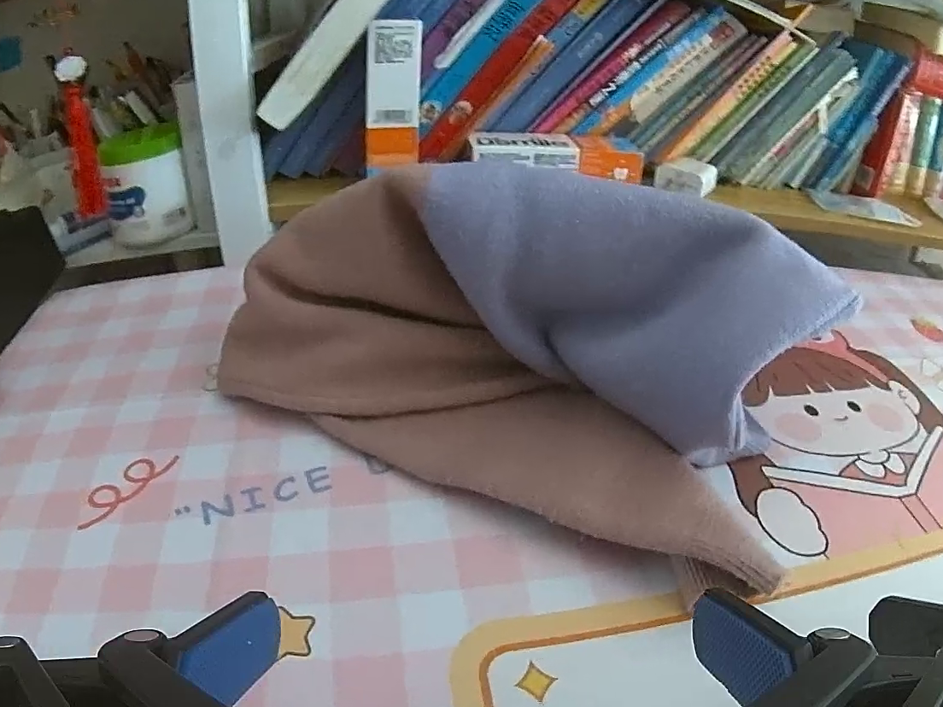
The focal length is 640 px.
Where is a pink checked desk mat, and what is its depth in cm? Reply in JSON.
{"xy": [60, 452], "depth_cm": 30.2}
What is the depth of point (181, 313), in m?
0.416
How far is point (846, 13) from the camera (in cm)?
50.4
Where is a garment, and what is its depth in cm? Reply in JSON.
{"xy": [487, 332], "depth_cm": 31.9}
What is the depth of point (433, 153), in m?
0.509
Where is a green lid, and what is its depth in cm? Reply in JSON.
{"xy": [139, 147], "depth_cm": 45.6}
